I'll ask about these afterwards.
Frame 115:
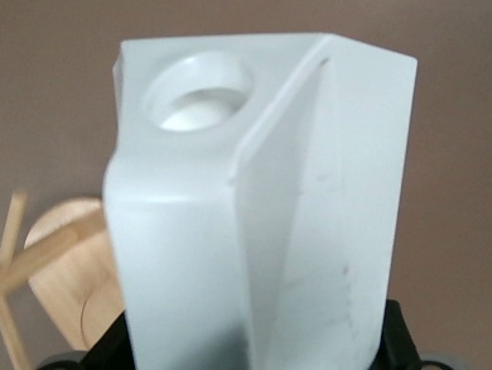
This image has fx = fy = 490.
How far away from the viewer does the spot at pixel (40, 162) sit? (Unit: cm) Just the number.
52.7
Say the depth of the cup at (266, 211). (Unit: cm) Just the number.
11.1
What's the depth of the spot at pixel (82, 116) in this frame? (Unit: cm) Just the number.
51.6
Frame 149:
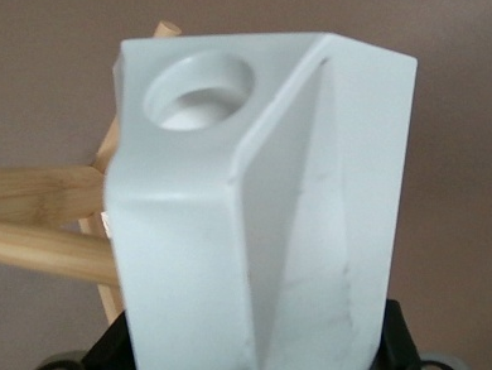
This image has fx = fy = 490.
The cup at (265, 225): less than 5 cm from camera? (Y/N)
N
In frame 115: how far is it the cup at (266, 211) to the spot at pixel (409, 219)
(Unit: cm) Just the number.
43.6
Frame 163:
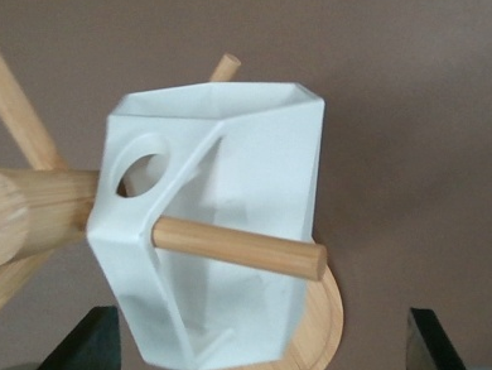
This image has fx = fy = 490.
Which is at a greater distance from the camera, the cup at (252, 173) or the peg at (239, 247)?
cup
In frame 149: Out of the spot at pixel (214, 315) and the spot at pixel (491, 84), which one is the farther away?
spot at pixel (491, 84)
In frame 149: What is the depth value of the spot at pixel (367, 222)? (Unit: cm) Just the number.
14.3
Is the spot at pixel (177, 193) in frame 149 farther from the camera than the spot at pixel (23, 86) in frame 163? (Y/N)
N
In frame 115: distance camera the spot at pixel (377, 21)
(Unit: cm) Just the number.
47.9
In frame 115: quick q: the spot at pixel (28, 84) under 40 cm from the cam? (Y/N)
N
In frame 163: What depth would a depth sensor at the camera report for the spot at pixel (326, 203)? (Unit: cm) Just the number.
40.7
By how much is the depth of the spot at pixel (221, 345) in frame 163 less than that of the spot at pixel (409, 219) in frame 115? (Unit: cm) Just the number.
34.2
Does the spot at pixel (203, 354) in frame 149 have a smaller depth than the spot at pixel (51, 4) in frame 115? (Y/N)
Y
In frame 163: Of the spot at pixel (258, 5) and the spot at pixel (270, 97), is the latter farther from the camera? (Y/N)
N
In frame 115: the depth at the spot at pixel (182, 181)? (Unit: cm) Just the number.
9.5
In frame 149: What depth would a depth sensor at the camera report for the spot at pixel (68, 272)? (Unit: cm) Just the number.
10.6
